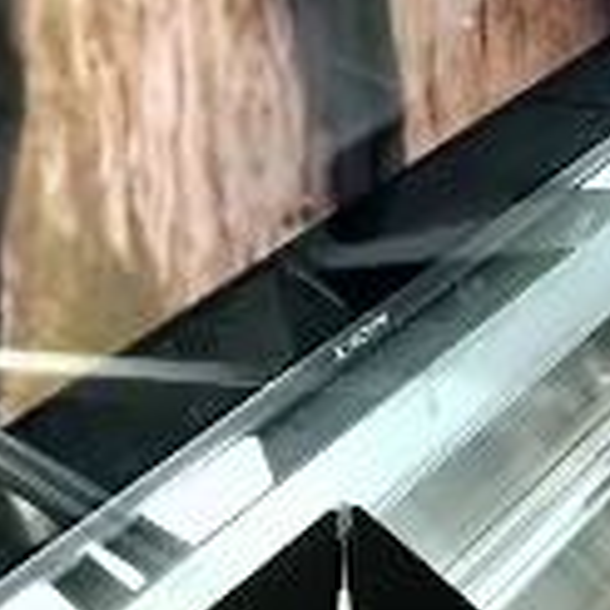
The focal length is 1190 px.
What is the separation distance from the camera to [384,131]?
0.420m

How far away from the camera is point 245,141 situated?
377mm

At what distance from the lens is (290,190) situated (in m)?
0.397

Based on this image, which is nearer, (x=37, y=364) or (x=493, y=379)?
(x=37, y=364)

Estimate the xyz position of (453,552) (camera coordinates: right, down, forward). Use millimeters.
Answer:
(62, 103, 487)

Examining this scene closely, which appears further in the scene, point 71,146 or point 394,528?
point 394,528

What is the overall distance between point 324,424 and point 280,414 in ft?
0.065

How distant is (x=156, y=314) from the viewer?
369 mm

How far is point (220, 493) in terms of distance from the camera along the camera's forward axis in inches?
15.91

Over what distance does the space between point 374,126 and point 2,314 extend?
0.496 ft

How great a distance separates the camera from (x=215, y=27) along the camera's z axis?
354mm

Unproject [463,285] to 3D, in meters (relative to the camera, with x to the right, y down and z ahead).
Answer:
(0.062, -0.008, 0.466)

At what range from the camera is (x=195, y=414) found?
1.284 ft

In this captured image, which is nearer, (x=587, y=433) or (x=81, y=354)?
(x=81, y=354)

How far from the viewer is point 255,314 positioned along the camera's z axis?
399 millimetres

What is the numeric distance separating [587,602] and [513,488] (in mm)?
103

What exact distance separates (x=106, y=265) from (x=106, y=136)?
0.038m

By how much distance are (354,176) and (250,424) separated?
0.305 feet

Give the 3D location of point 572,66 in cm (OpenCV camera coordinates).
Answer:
(10.9, -9.7, 48.9)

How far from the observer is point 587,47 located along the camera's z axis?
0.494m

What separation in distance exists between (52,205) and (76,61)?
3.9 centimetres
